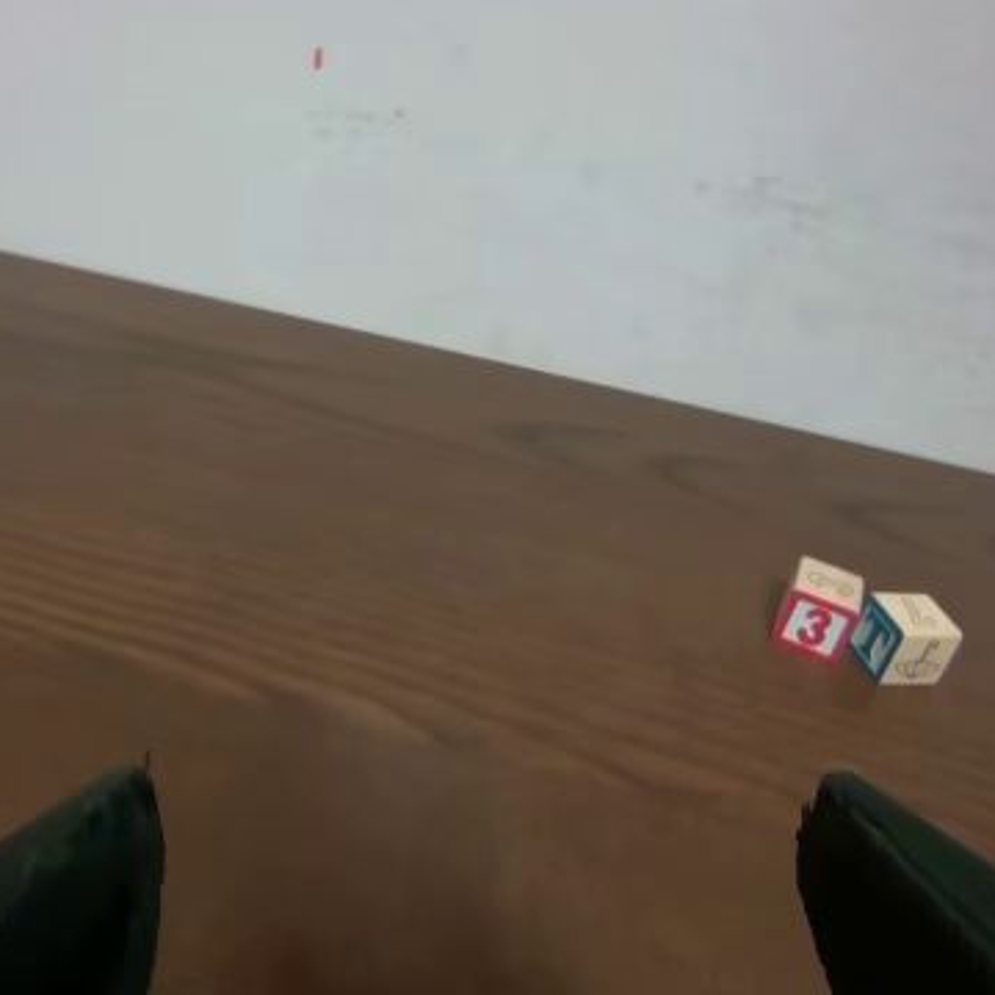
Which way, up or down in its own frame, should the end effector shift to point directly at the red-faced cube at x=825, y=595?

down

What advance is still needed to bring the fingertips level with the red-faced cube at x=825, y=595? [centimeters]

26.3

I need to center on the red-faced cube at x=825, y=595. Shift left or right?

right

